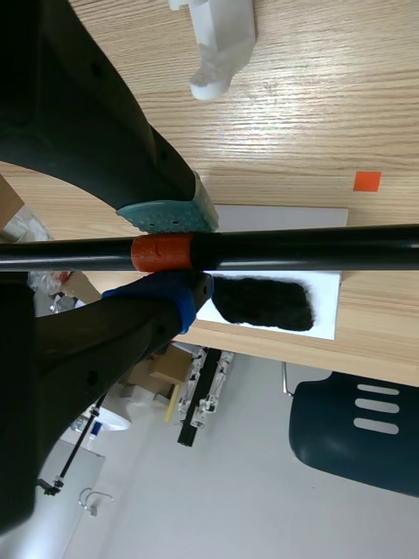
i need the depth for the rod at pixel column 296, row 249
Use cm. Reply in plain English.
It's roughly 10.3cm from the lens.
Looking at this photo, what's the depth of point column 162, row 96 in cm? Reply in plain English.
Close to 27.6cm.
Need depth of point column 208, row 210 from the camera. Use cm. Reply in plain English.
Looks like 11.2cm.
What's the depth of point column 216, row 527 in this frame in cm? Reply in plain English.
177.9cm or so.
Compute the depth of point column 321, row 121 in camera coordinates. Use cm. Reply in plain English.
25.2cm, roughly.
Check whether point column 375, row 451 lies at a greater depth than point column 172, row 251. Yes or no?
yes
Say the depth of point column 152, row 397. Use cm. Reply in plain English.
Approximately 239.8cm.
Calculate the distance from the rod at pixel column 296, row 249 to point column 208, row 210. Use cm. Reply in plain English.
~3.1cm
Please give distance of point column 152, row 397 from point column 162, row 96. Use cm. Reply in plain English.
Estimated: 235.4cm.
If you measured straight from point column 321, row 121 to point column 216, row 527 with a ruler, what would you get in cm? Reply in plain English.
It's about 207.0cm.
